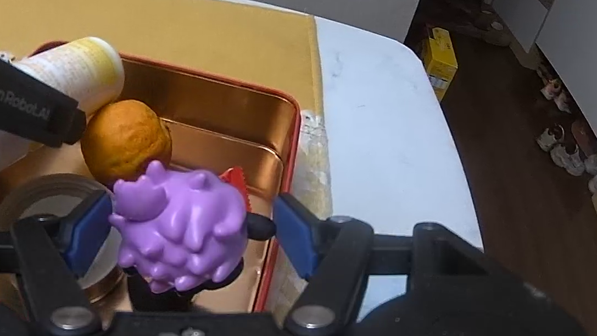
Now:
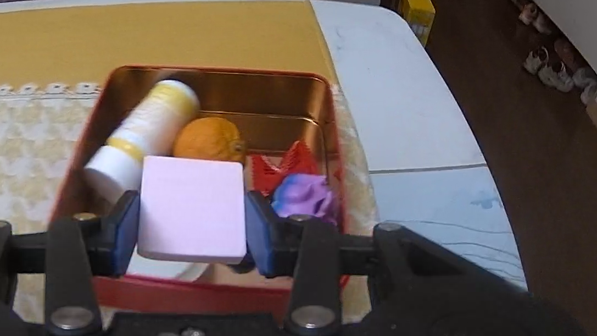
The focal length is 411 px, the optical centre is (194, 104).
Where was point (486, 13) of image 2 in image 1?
[509, 80]
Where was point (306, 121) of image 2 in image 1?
[267, 152]
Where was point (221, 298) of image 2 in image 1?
out of view
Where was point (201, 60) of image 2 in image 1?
[167, 57]
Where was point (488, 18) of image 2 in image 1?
[509, 86]
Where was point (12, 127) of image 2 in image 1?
out of view
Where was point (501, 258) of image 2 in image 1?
out of view
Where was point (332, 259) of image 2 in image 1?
on the gripper
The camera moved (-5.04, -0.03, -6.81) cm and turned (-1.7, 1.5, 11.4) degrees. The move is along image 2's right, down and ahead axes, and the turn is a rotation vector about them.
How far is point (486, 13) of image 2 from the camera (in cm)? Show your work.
In image 1: (509, 80)
Lens distortion: too large to triangulate
Depth by eye ≈ 183.6 cm
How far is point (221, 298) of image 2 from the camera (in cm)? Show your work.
In image 1: out of view, so can't triangulate
Depth by eye ≈ 20.9 cm
